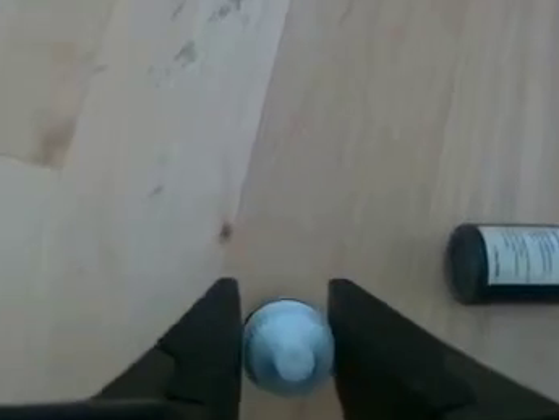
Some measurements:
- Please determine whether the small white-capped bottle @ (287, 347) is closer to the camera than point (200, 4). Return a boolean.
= true
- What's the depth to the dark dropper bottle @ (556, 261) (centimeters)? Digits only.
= 11.3
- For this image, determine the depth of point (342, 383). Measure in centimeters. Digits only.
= 9.7
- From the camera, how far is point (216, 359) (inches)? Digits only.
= 2.8
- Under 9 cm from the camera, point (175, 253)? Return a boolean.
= false
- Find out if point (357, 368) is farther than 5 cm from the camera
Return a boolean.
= true
